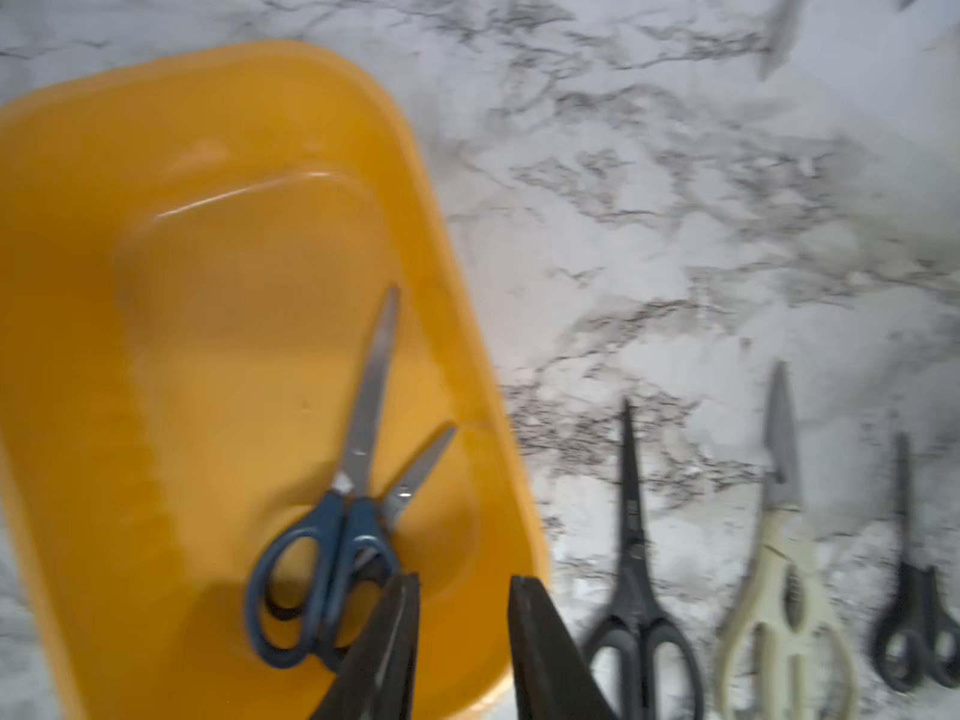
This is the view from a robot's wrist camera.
Is the shallow yellow-orange plastic storage box at column 186, row 213 on the left or right of the gripper as seen in the photo?

left

What's the approach distance from the fingertips to the shallow yellow-orange plastic storage box at column 186, row 213 in cm?

15.1

vertical offset of the shallow yellow-orange plastic storage box at column 186, row 213 from the tool axis in the gripper frame in cm? Positive means down.

-6.1

